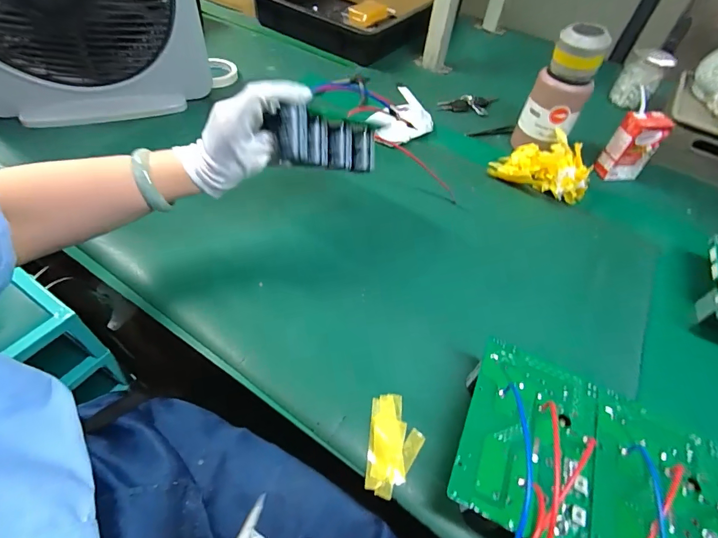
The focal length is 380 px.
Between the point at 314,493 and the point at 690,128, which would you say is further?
the point at 690,128

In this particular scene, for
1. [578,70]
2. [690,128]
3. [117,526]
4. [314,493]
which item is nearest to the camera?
[117,526]

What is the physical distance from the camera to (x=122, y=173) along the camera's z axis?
386 mm

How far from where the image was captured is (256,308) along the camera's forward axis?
1.505 ft

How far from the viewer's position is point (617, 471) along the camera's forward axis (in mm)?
316

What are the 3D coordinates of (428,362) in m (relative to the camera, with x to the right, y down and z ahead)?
(0.079, 0.106, 0.429)

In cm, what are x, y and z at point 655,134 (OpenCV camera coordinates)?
(48.6, -22.1, 62.1)

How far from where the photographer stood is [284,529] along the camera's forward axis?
0.381 metres

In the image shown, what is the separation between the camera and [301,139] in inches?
15.69

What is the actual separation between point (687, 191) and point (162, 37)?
3.071 feet

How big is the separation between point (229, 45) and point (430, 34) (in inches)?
19.11

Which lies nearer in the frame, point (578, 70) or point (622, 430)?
point (622, 430)

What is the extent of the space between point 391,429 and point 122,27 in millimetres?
692

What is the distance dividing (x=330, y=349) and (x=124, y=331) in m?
0.521

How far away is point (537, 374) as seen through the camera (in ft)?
1.208

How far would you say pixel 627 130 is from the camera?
617mm

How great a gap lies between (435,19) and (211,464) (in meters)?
0.936

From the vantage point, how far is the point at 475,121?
0.762m

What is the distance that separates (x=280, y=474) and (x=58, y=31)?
0.691 metres

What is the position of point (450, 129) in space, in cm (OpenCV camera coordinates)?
(17.8, -27.2, 73.9)

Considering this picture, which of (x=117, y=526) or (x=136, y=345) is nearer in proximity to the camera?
(x=117, y=526)

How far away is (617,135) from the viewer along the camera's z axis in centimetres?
63.4

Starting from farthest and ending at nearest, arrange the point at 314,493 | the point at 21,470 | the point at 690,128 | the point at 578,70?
the point at 690,128
the point at 578,70
the point at 314,493
the point at 21,470
